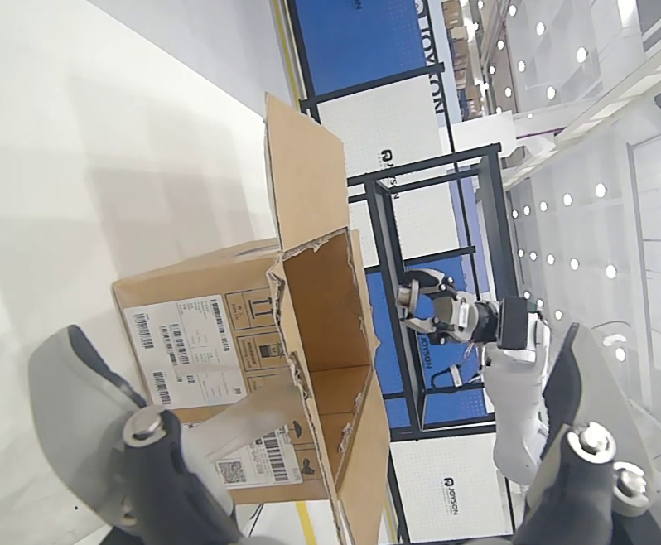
The z-distance from the camera to the spot at [25, 123] is 32 centimeters.
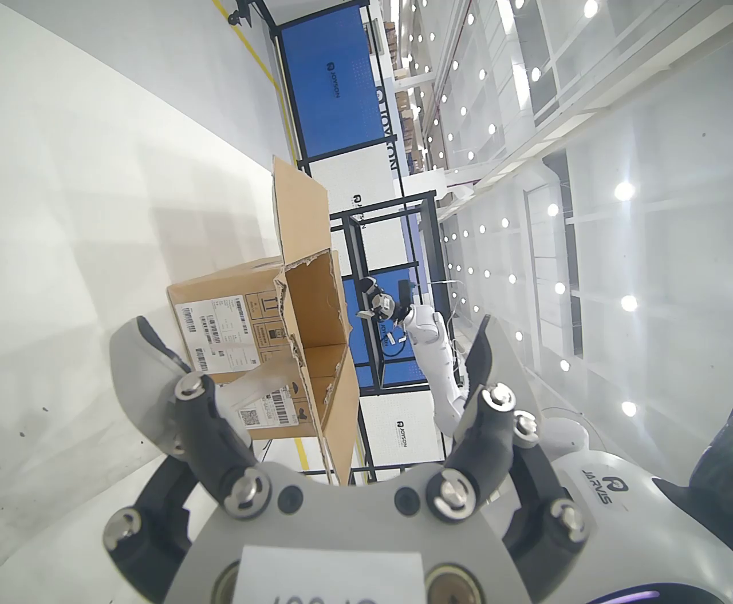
The z-distance from the camera to the spot at [441, 79] is 458 centimeters.
